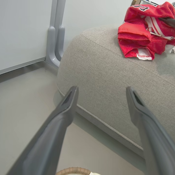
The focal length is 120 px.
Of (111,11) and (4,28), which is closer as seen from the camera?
(4,28)

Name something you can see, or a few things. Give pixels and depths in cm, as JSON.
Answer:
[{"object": "seat", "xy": [138, 85], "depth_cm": 28.3}, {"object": "grey post", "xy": [55, 31], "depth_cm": 57.3}]

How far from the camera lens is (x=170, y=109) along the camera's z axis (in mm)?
264

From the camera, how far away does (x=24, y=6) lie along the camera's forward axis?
0.411m

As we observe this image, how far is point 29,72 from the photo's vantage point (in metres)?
0.626

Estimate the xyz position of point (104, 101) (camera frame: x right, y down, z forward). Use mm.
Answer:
(49, 42, 342)

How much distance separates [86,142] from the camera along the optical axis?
440 mm

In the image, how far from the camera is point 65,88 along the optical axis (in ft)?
1.333

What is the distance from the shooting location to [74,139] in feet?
1.433

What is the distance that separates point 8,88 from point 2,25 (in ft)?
0.813

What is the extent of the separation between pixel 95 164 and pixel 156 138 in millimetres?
400

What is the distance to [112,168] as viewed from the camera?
39.5cm

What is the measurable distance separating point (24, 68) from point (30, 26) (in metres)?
0.240

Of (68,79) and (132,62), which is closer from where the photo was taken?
(132,62)

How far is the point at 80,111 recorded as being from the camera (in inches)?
17.04

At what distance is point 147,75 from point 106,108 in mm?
145

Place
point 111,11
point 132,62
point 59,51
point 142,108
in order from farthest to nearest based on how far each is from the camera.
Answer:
point 111,11 > point 59,51 > point 132,62 > point 142,108

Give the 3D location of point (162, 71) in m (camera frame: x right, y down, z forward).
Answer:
(0.187, -0.040, 0.278)
